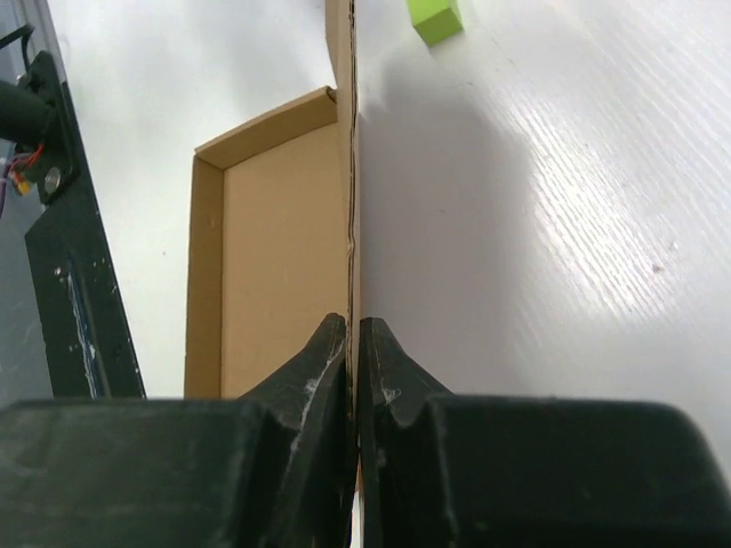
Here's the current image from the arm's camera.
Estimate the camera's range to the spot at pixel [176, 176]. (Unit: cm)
around 40.4 cm

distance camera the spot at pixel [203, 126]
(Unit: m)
around 0.394 m

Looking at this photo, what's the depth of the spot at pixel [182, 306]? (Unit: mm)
around 381 mm

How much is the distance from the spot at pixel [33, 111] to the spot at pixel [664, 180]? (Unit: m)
around 0.601 m

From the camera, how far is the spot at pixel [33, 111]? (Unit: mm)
around 496 mm

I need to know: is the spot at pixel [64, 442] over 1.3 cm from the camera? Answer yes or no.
yes

